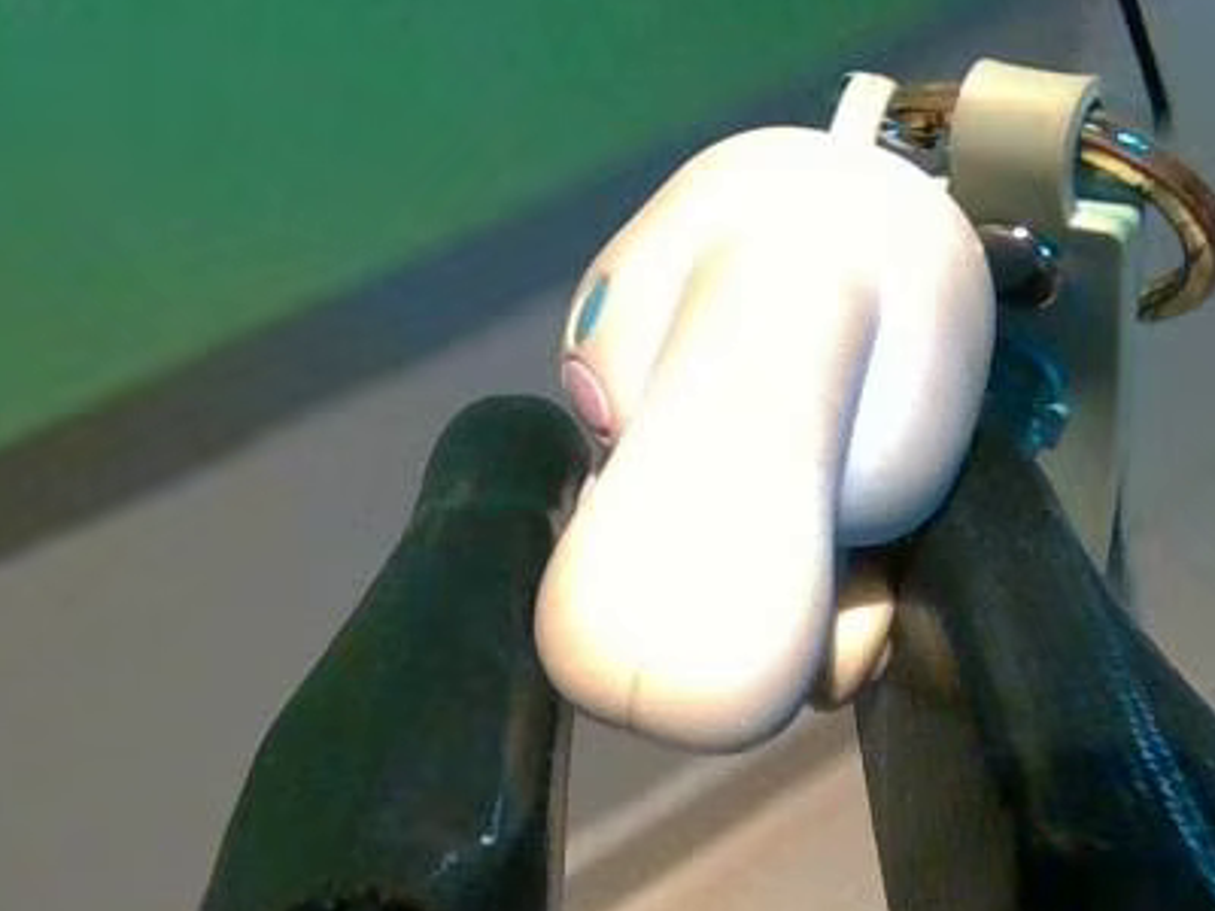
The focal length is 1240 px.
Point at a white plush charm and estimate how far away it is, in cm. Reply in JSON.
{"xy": [782, 332], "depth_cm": 7.2}
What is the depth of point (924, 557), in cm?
7.8
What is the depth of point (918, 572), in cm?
7.8
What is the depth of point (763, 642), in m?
0.064
